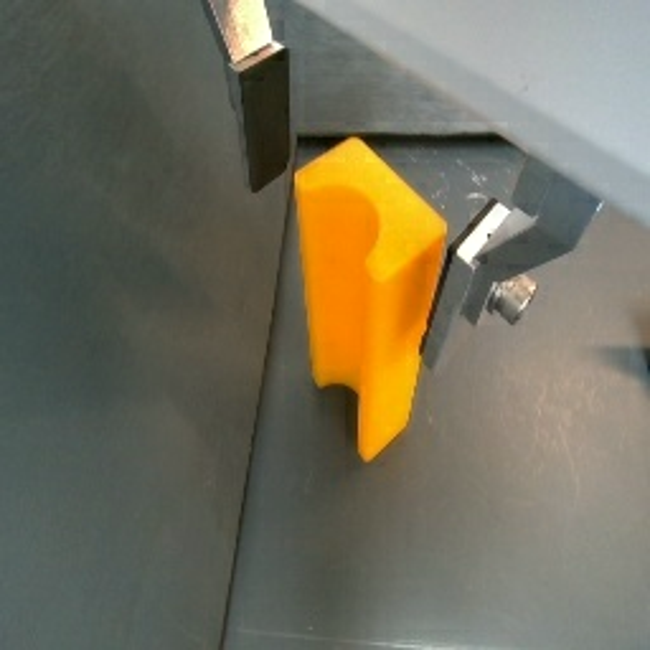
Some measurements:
### What's the camera's distance to point 229,430?
18.6 cm

### What's the camera's distance to point 275,387?
21.7 cm

### What's the camera's distance to point 313,496?
18.8 cm

### What's the camera's distance to point 252,300?
22.0 cm

### What's the camera's distance to point 295,110?
30.5 cm

### What's the camera's distance to point 288,547?
17.8 cm

